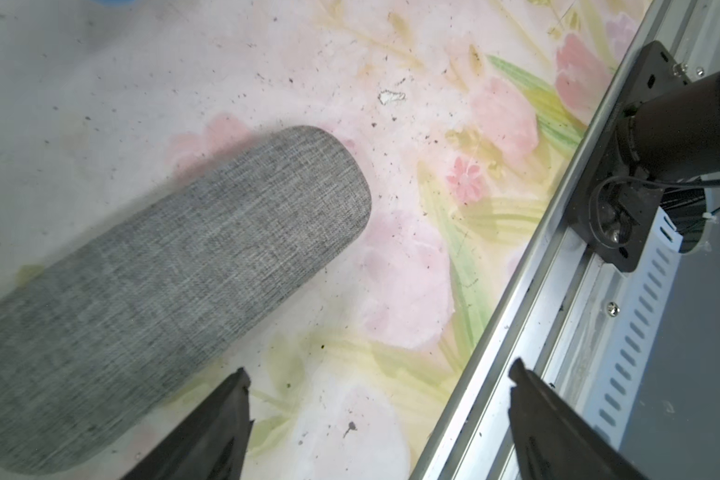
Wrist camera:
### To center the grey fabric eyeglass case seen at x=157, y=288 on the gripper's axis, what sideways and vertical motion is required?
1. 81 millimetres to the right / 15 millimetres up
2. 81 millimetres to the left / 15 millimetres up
2. 81 millimetres to the left / 15 millimetres up

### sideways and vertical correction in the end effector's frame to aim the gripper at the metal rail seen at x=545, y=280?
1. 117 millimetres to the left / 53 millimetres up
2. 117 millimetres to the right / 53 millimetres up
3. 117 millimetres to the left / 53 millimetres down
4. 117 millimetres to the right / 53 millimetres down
4. 117 millimetres to the right / 53 millimetres down

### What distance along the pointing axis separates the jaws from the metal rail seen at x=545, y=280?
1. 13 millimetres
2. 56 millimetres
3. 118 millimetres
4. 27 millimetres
3. 118 millimetres

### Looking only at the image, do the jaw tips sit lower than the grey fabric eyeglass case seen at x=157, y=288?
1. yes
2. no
1. yes

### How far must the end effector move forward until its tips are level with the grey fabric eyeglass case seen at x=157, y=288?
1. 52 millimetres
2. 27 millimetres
2. 27 millimetres

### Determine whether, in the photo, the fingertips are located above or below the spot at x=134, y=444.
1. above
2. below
1. above

